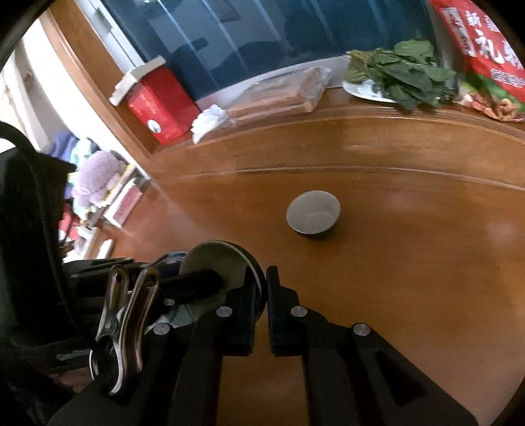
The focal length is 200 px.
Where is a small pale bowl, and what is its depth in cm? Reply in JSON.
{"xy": [314, 212], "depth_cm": 22.2}
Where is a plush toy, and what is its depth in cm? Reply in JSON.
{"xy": [99, 173], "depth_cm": 50.1}
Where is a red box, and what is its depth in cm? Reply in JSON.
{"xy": [157, 99], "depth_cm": 35.5}
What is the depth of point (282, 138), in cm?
28.0
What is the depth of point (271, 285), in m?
0.098
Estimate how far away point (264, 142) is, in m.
0.298
